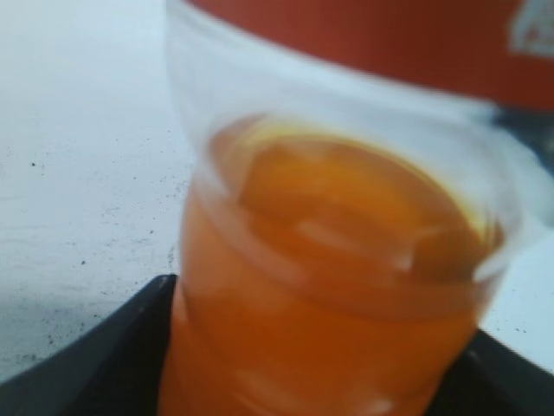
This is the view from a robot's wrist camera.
Say how much deeper the spot at pixel 151,171 sits than the spot at pixel 97,356. Tell me briefly.
Roughly 14.5 centimetres farther from the camera.
what is distance of the spot at pixel 118,182 to the camera
Tell me briefly.
About 20.8 centimetres.
Find the depth of the spot at pixel 131,158. Tell me briefly.
22.5 centimetres.
Find how much deeper the spot at pixel 18,179 is than the spot at pixel 66,360 in this image. Tell me briefly.
Around 12.4 centimetres deeper.
The spot at pixel 136,24 — depth? Tell me briefly.
Roughly 37.7 centimetres from the viewpoint.
Estimate how far the spot at pixel 136,24 lies from the spot at pixel 66,360 in the physical scene. Tell me briefly.
Roughly 36.3 centimetres in a straight line.
